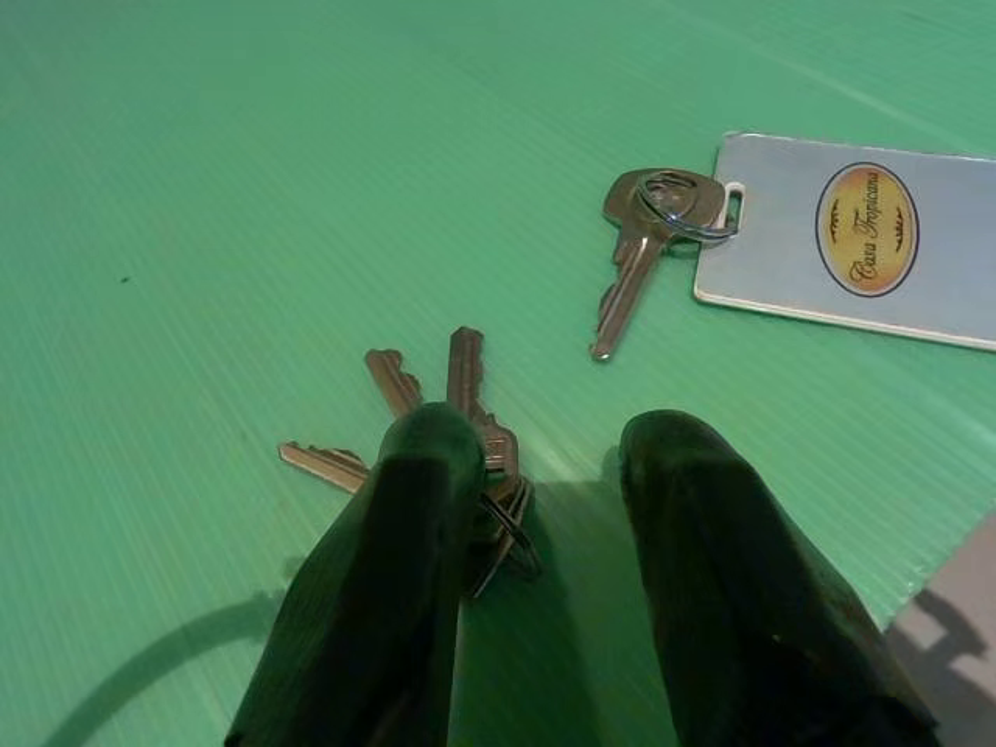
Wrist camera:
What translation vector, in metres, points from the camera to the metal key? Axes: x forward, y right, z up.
(0.153, 0.038, 0.041)
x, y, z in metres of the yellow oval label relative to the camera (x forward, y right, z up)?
(0.148, 0.086, 0.037)
